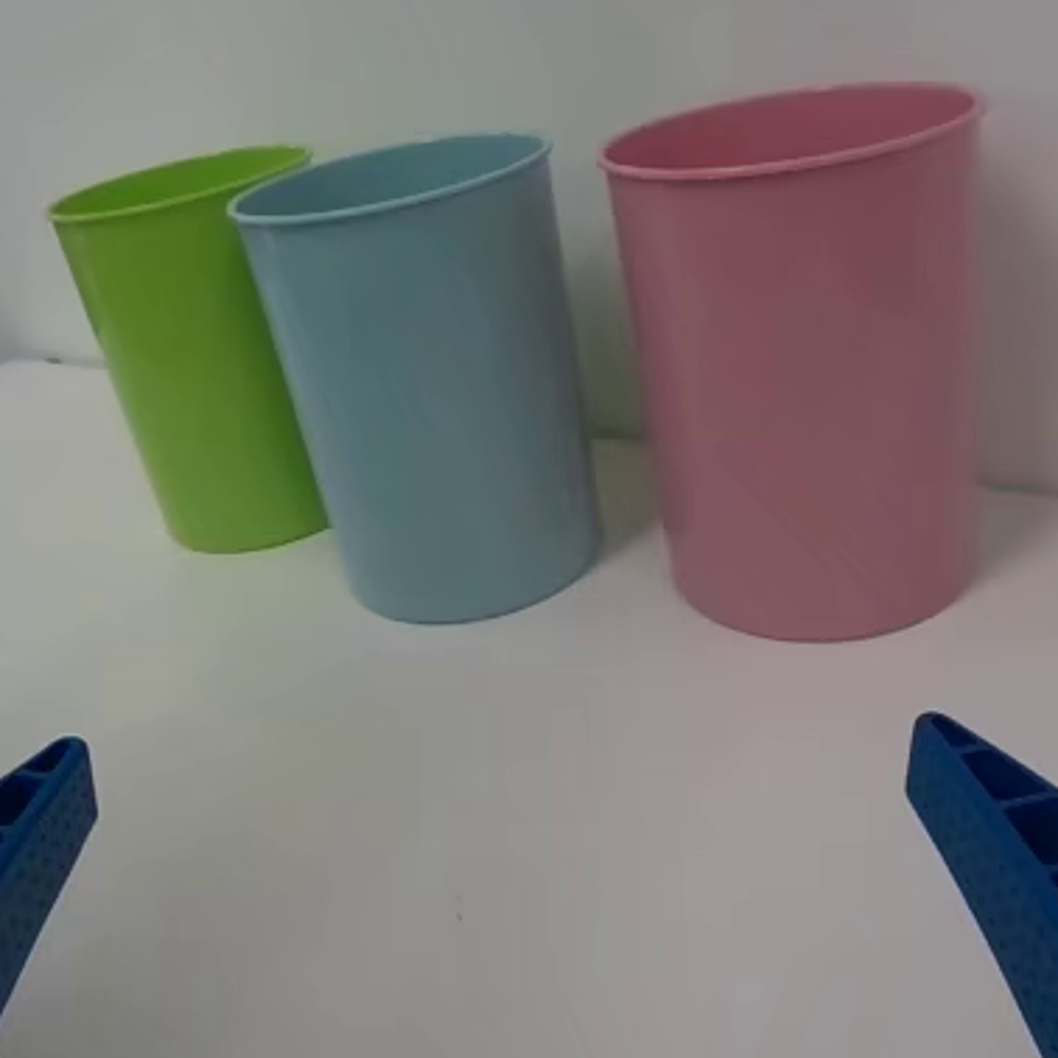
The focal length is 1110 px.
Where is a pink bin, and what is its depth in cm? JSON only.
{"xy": [801, 384], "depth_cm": 45.7}
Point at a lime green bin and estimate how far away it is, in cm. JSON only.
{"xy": [188, 354], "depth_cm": 64.2}
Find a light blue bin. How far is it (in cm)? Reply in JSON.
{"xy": [435, 384], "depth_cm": 52.3}
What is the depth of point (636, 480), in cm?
69.3
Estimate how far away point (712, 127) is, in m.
0.557
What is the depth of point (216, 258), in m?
0.619
